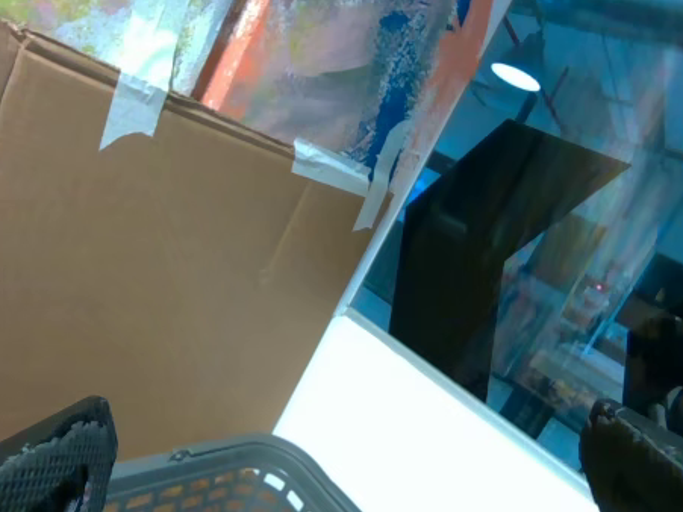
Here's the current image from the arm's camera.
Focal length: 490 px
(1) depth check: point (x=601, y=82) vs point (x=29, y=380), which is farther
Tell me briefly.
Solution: Of the pair point (x=601, y=82) and point (x=29, y=380), the one farther out is point (x=601, y=82).
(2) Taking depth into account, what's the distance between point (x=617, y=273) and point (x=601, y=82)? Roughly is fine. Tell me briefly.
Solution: Point (x=601, y=82) lies at a distance from point (x=617, y=273) of about 29 cm.
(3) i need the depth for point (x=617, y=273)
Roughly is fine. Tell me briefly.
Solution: The depth of point (x=617, y=273) is 70 cm.
